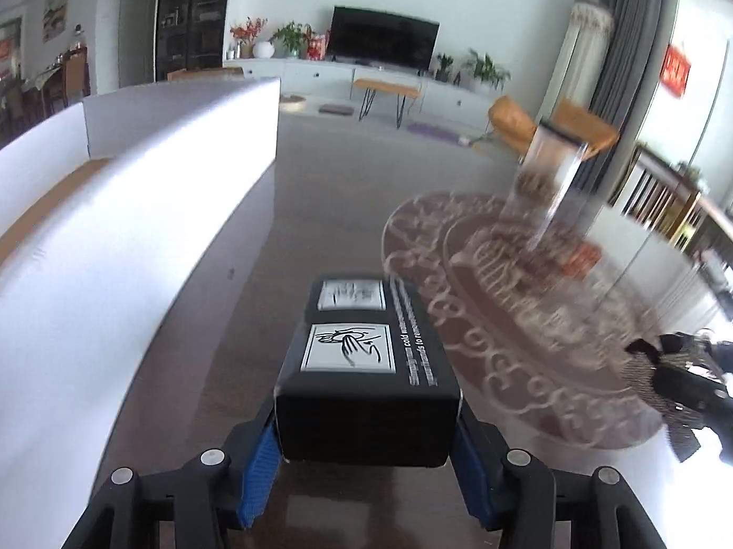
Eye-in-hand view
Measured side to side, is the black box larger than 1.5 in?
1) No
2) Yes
2
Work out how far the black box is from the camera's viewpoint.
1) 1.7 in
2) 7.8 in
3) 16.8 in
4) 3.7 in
4
